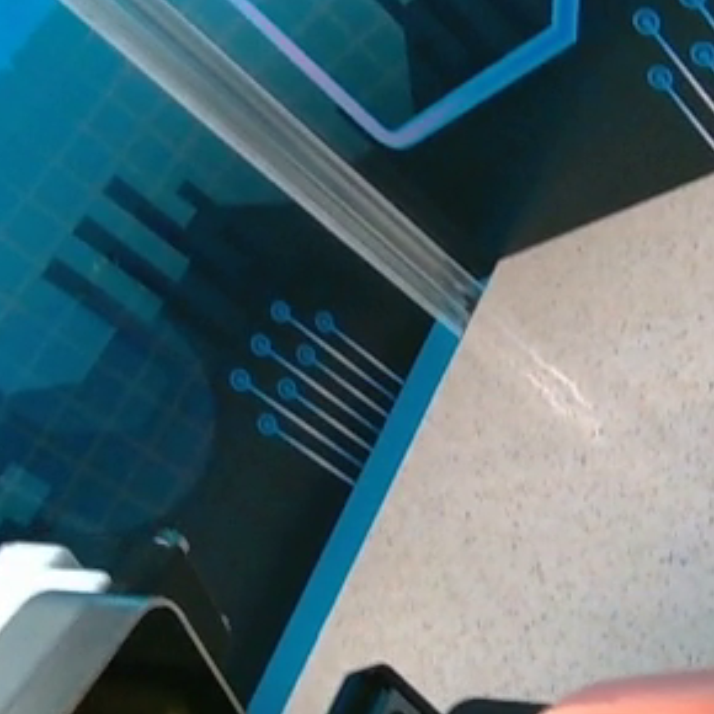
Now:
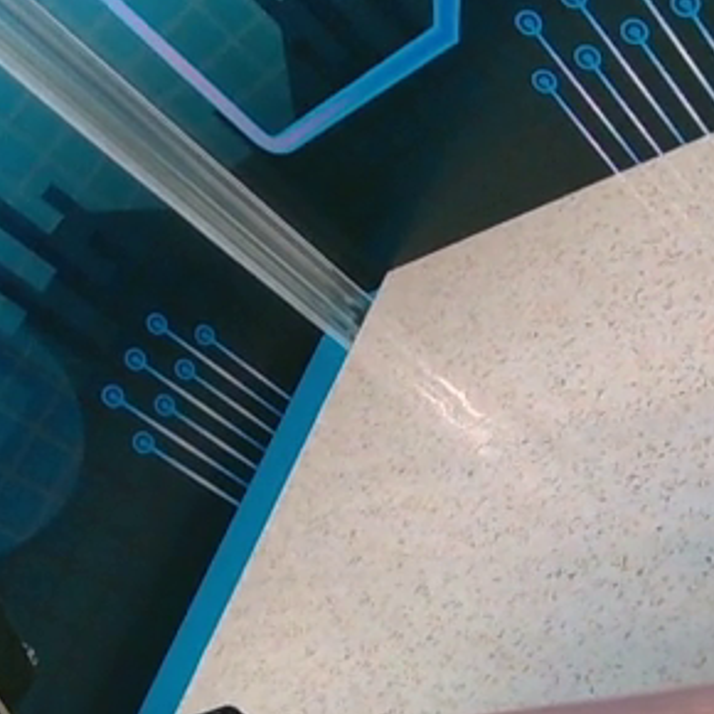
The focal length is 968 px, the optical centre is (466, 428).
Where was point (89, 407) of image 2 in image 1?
[219, 390]
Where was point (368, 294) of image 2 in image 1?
[479, 282]
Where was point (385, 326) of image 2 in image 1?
[497, 314]
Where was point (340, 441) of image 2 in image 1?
[454, 426]
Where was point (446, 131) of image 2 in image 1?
[561, 126]
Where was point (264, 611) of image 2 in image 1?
[382, 587]
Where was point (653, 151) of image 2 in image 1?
out of view
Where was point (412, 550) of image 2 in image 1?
[526, 532]
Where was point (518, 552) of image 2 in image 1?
[630, 538]
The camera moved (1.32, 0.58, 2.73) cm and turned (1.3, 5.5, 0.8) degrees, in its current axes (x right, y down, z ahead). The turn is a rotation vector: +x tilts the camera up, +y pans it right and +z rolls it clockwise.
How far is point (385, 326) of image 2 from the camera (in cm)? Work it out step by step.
In image 1: (497, 314)
Lens distortion: small
Without the rotation = (497, 314) rotated by (-1.3, -5.5, -0.8) degrees = (403, 336)
Parallax in x = 403 - 385 = 18 px
Pixels from centre = 403 - 466 = -63 px
Depth = (focal length * move right - pixels from centre * move ahead) / parallax = (968 * 1.32 - (-63) * 2.73) / 18 = (1277.76 - (-171.99)) / 18 = 1449.75 / 18 = 80.5 cm
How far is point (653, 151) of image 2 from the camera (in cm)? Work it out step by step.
In image 1: out of view, so can't triangulate
Estimated depth ≈ 65.5 cm
